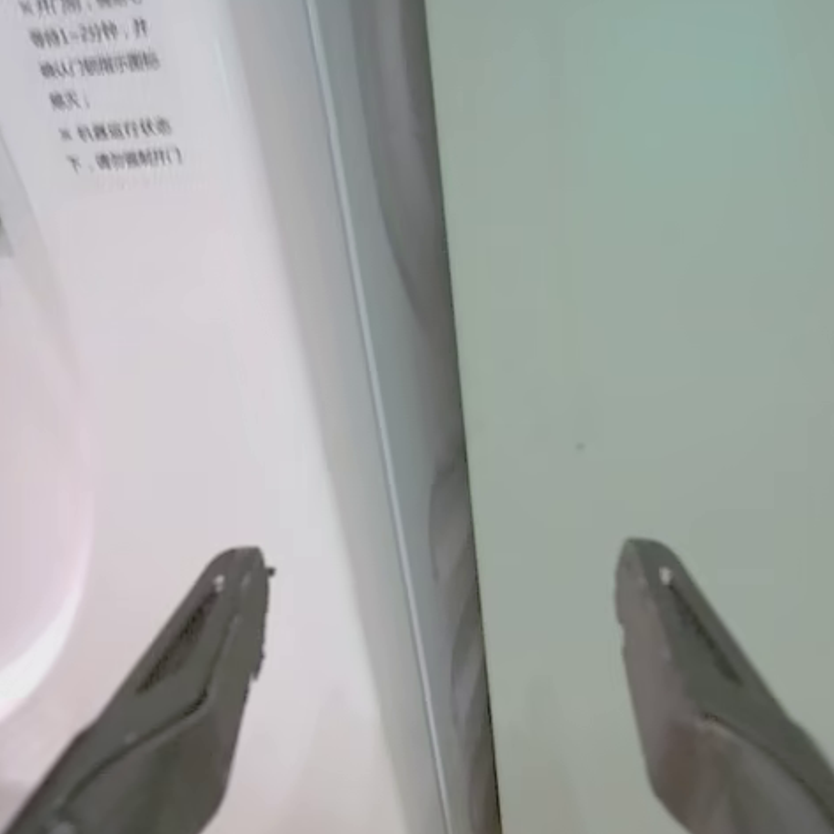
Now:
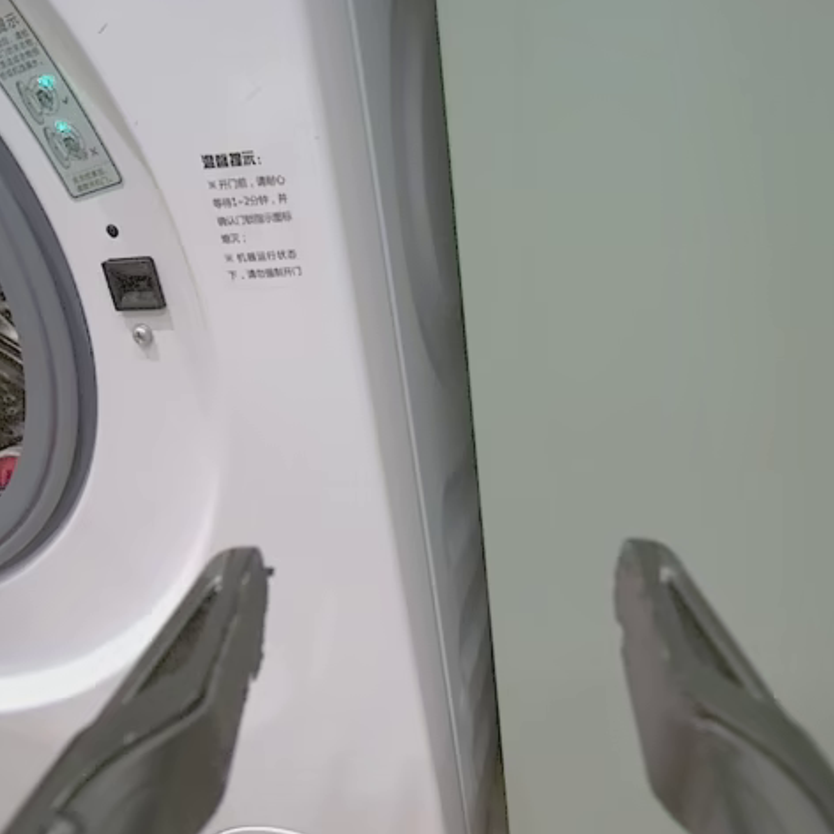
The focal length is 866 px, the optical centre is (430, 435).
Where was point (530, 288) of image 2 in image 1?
[555, 186]
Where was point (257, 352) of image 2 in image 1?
[125, 290]
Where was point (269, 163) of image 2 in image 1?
out of view
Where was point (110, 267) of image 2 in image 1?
out of view
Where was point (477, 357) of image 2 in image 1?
[468, 300]
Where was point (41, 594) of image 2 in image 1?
out of view
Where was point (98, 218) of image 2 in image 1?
out of view
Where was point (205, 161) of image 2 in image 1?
out of view
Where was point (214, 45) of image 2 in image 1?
out of view
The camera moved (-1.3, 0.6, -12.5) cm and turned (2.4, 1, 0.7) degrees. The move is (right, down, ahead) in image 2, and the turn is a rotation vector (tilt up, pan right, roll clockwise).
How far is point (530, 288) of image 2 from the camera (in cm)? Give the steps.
In image 1: (555, 186)
Lens distortion: small
Corrected for the turn = (555, 186) rotated by (-2.4, -1, -0.7) degrees = (536, 224)
Disparity in y = 224 - 288 = -64 px
Pixels from centre = 224 - 435 = -211 px
Depth = (focal length * move down - pixels from centre * move ahead) / disparity = (866 * 0.6 - (-211) * (-12.5)) / (-64) = (519.6 - 2637.5) / (-64) = -2117.9 / (-64) = 33.1 cm
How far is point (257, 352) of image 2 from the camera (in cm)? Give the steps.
In image 1: (125, 290)
Lens distortion: small
Corrected for the turn = (125, 290) rotated by (-2.4, -1, -0.7) degrees = (108, 330)
Disparity in x = 108 - 257 = -149 px
Pixels from centre = 108 - 430 = -322 px
Depth = (focal length * move right - pixels from centre * move ahead) / disparity = (866 * (-1.3) - (-322) * (-12.5)) / (-149) = (-1125.8 - 4025) / (-149) = -5150.8 / (-149) = 34.6 cm
